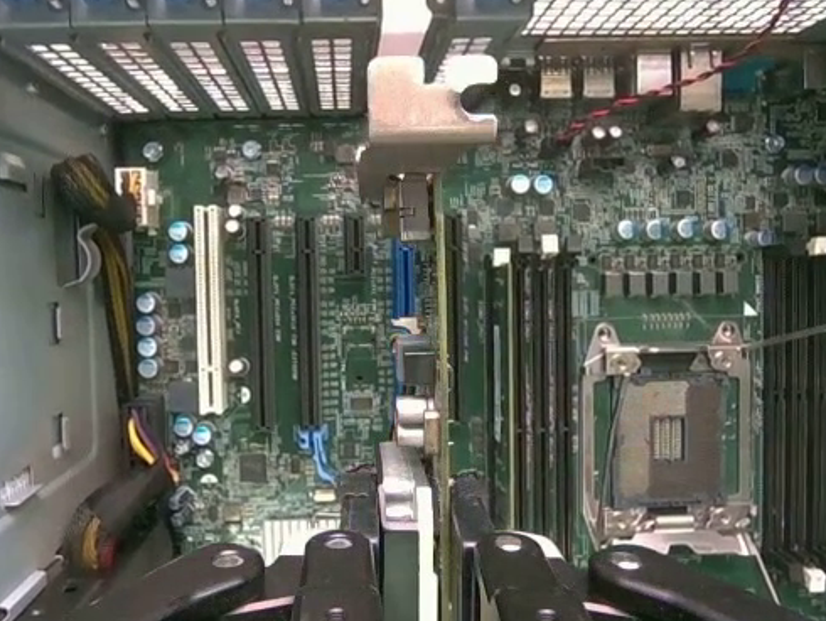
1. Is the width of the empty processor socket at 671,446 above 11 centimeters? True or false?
false
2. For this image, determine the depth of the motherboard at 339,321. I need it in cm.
around 29 centimeters
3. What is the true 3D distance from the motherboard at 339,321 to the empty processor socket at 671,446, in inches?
around 6 inches
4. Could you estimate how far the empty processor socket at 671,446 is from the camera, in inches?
around 11 inches
